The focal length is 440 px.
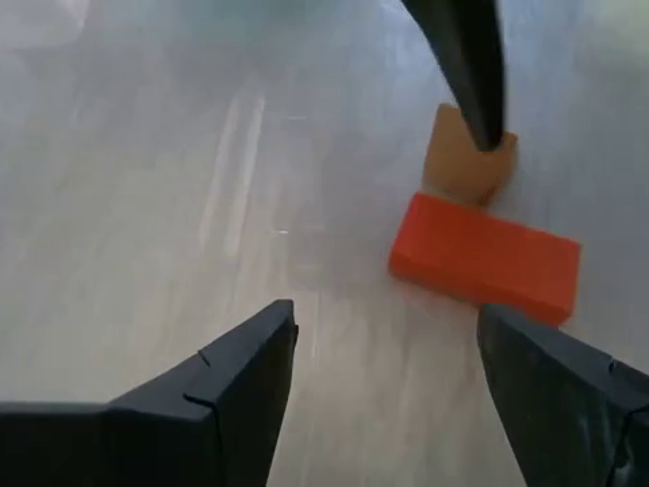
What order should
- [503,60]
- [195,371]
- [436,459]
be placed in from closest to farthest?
1. [195,371]
2. [503,60]
3. [436,459]

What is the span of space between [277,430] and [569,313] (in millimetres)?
99

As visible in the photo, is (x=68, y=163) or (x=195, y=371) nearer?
(x=195, y=371)

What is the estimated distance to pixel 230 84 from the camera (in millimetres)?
216

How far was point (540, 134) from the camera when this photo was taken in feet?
0.643

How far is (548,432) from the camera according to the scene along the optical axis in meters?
0.074

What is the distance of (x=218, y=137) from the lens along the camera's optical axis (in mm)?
196

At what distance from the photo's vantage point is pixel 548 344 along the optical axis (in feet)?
0.253

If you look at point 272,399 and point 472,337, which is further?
point 472,337

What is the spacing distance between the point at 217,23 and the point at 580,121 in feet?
0.638

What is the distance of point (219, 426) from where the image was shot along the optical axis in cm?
6.2

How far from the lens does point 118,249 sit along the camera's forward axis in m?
0.166

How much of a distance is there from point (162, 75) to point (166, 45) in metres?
0.025

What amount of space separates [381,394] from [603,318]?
8.3cm

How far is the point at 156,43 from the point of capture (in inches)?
9.22

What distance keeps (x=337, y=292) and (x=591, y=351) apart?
0.297 ft

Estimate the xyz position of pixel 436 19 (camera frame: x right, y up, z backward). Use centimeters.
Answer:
(2.8, 5.5, -10.8)

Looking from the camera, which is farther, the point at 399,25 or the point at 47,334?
the point at 399,25

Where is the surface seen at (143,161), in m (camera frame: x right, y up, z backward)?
(-0.077, 0.035, -0.189)

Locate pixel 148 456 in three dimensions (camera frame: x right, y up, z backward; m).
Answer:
(-0.018, -0.022, -0.045)

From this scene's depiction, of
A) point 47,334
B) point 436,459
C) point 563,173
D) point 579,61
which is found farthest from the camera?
point 579,61

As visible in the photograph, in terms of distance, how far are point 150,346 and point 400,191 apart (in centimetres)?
11.0

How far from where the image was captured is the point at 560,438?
7.0cm
